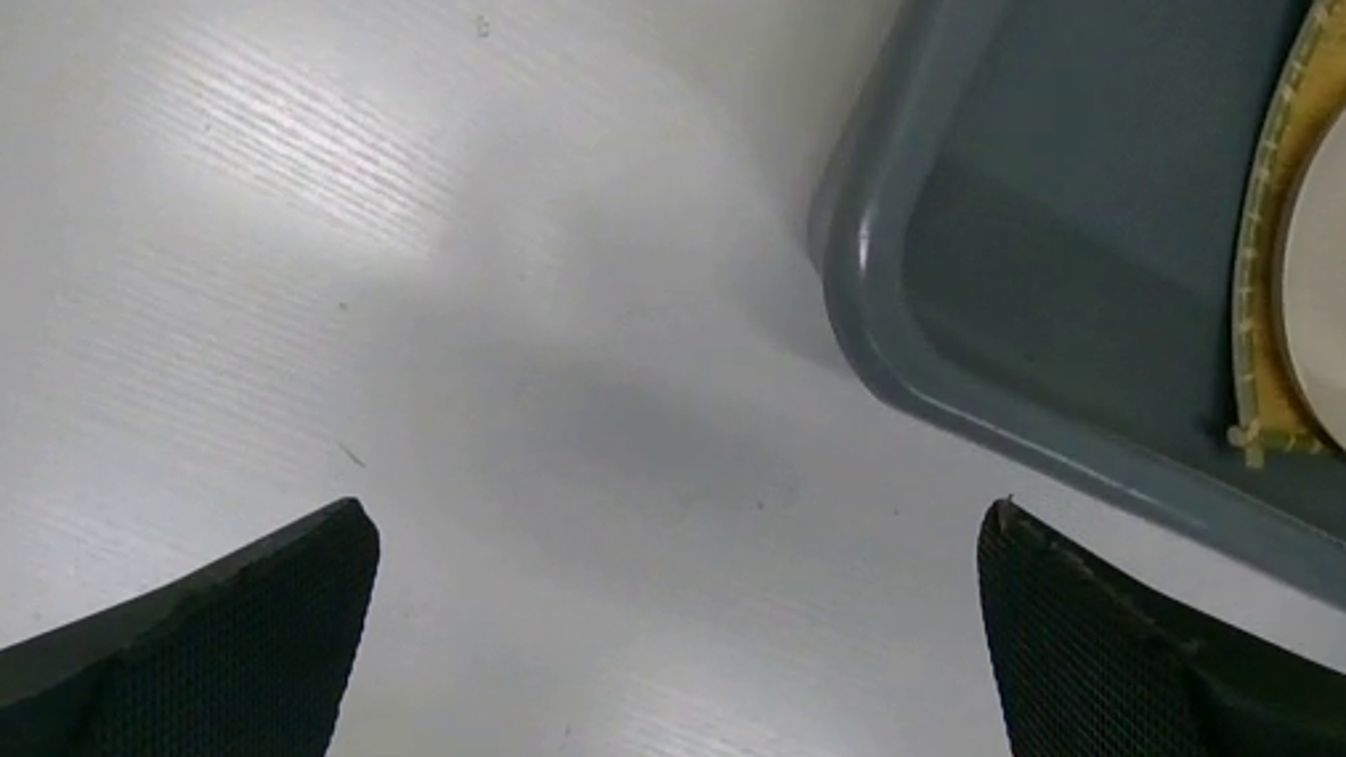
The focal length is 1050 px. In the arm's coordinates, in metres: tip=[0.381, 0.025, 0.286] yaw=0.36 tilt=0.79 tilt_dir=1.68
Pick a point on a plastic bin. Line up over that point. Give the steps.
Plastic bin: pixel (1034, 200)
Where the gripper would land: (532, 353)
Gap right in the picture ≈ 0.209 m
Gap up in the picture ≈ 0.064 m
Picture right, in the arm's axes = (cos(yaw), sin(yaw)) = (cos(0.36), sin(0.36)) = (0.936, 0.352)
Picture up, in the arm's axes = (-sin(yaw), cos(yaw)) = (-0.352, 0.936)
Move = gap right · picture right + gap up · picture up = 0.209 · (0.936, 0.352) + 0.064 · (-0.352, 0.936) = (0.173, 0.133) m
Target = tip + move = (0.381, 0.025) + (0.173, 0.133) = (0.554, 0.158) m
Distance to move = √(0.173² + 0.133²) = 0.218 m
Lined up already (within 0.02 m)? 0.218 ≥ 0.02, so no
